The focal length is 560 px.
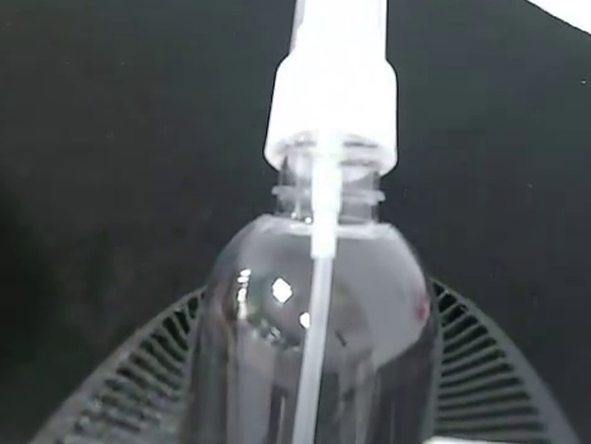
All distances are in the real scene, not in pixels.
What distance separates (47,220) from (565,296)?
184mm

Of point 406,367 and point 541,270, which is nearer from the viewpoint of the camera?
point 406,367

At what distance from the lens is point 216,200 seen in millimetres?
208

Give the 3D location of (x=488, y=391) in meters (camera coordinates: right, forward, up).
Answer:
(0.032, 0.094, -0.028)

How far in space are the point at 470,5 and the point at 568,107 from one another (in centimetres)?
8.3

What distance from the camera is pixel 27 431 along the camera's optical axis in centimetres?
15.7

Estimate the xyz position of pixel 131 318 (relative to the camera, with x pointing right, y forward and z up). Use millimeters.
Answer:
(-52, 178, -30)

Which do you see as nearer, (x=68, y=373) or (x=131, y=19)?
(x=68, y=373)

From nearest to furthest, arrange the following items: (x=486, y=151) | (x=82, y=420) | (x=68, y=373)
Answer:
(x=82, y=420)
(x=68, y=373)
(x=486, y=151)

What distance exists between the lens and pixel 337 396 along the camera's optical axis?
0.099 m

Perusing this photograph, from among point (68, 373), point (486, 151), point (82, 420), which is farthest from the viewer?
point (486, 151)

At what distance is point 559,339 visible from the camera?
186 mm

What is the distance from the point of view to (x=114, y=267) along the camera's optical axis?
0.188 meters

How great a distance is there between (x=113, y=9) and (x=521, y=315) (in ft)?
0.791

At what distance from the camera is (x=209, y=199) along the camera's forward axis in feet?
0.684

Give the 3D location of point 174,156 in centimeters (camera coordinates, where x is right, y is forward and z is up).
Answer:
(-4.8, 22.0, 2.6)

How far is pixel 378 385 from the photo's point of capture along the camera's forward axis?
101 mm

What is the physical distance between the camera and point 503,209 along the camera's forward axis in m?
0.215

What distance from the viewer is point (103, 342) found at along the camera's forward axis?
0.568 ft

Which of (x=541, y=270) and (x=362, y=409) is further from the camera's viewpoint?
(x=541, y=270)

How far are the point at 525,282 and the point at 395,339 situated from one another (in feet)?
0.371

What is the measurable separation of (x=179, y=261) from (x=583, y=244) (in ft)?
0.486

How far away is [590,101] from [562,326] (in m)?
0.123
